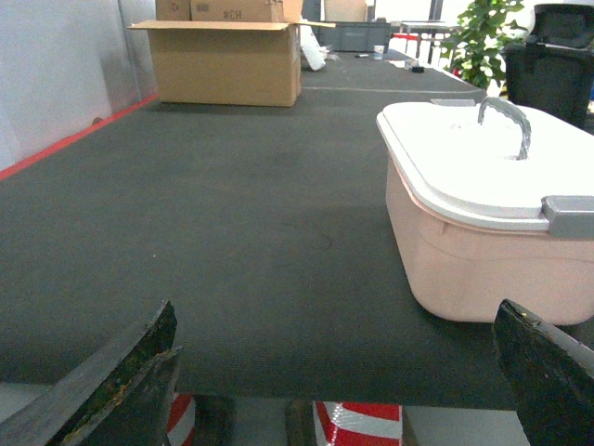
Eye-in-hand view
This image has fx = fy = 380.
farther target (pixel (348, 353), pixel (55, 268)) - Pixel (55, 268).
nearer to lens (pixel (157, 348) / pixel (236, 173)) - Pixel (157, 348).
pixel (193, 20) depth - 114.8 centimeters.
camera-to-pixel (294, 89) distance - 124.5 centimeters.
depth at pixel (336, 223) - 57.9 centimeters.
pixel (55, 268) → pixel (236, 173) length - 36.8 centimeters.
